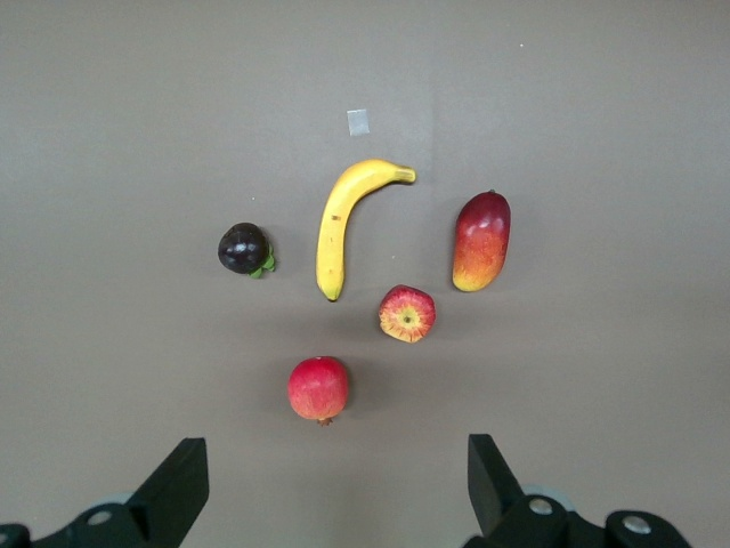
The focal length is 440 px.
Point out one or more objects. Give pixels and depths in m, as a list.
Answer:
- banana (341, 222): 0.531 m
- apple (407, 314): 0.518 m

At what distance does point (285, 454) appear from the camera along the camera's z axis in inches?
24.27

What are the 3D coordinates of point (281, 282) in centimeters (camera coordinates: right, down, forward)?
(-11.4, 0.5, 57.9)

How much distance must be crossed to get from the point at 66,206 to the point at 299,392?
0.390m

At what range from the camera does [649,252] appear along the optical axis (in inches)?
21.90

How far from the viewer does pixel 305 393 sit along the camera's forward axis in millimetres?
536

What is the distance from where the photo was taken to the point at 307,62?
536 mm

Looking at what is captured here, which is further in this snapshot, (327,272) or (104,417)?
(104,417)

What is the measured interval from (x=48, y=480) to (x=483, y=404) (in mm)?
631

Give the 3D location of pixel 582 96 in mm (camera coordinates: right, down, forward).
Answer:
(259, -221, 532)

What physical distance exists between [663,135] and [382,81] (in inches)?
13.73

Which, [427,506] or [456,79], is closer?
[456,79]

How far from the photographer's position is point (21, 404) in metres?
0.618

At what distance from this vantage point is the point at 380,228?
0.565 m

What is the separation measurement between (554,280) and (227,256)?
41.0 cm

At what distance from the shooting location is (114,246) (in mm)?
579

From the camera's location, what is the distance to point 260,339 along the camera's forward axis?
592 millimetres
